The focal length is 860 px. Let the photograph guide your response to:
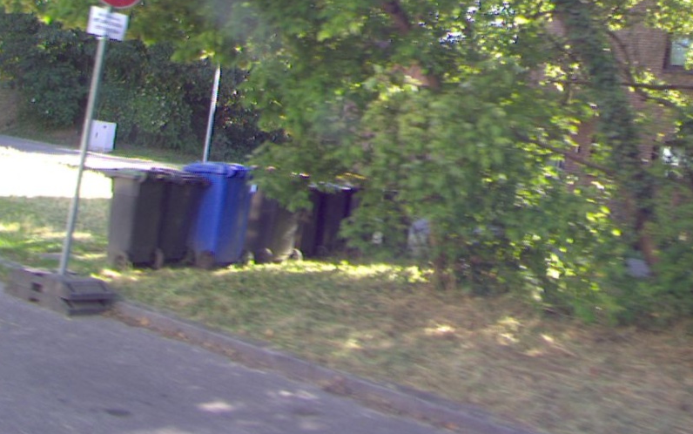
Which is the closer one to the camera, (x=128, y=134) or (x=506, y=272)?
(x=506, y=272)

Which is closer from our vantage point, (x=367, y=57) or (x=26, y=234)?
(x=367, y=57)

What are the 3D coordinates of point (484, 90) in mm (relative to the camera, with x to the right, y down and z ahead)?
(1165, -1027, 7132)

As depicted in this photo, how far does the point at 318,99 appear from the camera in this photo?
7.67m

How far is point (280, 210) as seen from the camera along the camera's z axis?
9.55 metres

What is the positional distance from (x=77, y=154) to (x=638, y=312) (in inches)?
879

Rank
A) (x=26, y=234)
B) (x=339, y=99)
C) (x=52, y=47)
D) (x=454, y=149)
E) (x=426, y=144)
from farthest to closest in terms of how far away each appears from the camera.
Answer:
(x=52, y=47), (x=26, y=234), (x=426, y=144), (x=339, y=99), (x=454, y=149)

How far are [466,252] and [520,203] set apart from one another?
27.7 inches

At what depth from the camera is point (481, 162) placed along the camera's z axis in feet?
23.8

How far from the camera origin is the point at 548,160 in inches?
340

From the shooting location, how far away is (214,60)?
857 cm

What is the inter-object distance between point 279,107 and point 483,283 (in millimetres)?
2536

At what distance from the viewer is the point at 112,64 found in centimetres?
3189

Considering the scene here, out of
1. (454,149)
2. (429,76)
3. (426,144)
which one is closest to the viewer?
(454,149)

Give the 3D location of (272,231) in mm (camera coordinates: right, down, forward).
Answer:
(-791, 139, 9581)

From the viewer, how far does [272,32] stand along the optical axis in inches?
312

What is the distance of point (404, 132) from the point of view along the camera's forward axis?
23.7 ft

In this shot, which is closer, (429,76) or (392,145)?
(392,145)

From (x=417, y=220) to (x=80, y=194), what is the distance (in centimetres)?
765

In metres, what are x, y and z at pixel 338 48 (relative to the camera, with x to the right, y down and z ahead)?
(-0.08, -1.71, 8.96)

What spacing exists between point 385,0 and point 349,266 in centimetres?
321

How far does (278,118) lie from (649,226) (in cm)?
353

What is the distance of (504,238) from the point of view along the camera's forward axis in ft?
26.5
